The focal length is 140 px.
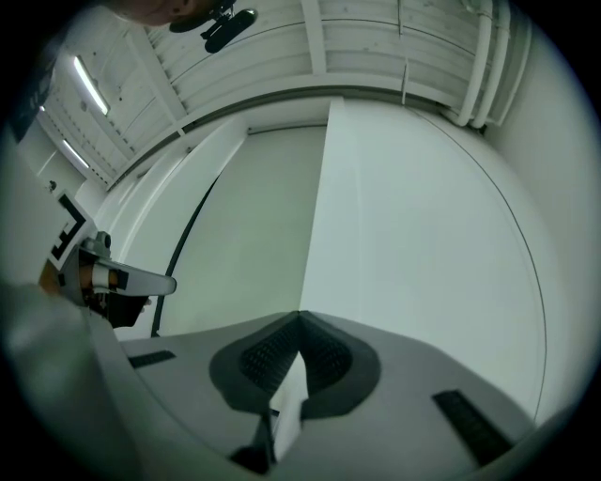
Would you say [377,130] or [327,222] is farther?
[377,130]

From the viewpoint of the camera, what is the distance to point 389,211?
0.895 ft

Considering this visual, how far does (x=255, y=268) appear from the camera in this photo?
1.748 ft

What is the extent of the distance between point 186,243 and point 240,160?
674 millimetres

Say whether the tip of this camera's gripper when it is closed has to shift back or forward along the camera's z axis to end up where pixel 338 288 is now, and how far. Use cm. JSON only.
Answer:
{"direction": "forward", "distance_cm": 11.3}

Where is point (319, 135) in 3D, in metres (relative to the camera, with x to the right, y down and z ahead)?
(0.129, -0.783, 0.893)

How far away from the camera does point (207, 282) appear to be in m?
0.537

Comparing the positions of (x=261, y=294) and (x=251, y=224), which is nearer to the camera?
(x=261, y=294)

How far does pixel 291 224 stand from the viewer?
599mm

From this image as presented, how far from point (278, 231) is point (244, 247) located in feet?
0.528

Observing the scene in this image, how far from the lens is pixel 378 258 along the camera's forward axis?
231 millimetres

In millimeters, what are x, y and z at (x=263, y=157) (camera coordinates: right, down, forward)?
(-261, -572, 853)

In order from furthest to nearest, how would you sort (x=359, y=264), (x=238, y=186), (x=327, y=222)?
(x=238, y=186), (x=327, y=222), (x=359, y=264)

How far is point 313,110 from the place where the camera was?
89.9 cm

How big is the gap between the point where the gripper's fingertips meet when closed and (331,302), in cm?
12.5

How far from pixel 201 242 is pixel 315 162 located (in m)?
0.765

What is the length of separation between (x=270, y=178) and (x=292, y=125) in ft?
2.215

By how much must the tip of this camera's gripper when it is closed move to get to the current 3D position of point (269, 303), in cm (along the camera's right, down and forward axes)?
(-10.6, 16.3, 36.0)

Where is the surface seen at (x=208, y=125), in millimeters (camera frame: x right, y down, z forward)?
(-986, -1225, 1064)

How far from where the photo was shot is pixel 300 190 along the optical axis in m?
0.677

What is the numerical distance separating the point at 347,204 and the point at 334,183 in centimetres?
7.4

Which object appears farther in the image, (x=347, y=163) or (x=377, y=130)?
(x=377, y=130)

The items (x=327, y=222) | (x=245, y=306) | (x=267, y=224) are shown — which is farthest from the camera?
(x=267, y=224)

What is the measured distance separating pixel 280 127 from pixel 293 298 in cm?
130.9

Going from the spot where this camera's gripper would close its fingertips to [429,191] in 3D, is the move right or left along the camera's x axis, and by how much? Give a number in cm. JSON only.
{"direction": "right", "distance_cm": 34.5}

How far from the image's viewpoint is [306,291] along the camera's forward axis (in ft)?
0.738

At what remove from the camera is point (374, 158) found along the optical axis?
37.0 centimetres
